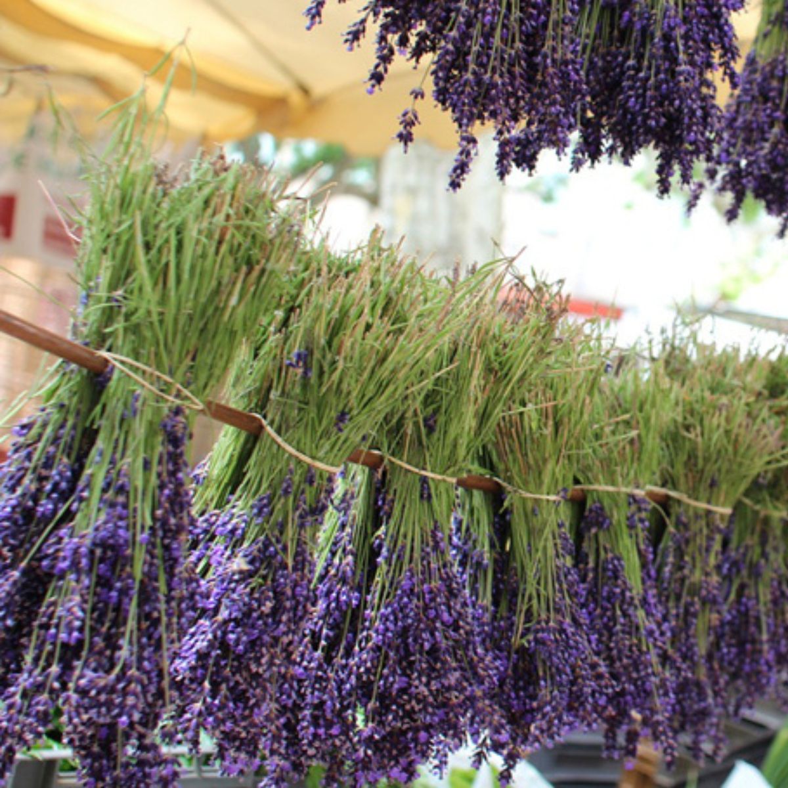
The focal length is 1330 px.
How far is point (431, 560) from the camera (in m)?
0.961
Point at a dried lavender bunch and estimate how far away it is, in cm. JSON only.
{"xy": [546, 559], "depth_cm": 103.7}
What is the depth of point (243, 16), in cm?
141.9
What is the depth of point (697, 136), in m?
0.961
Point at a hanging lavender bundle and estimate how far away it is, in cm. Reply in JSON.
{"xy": [426, 559], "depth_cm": 96.1}
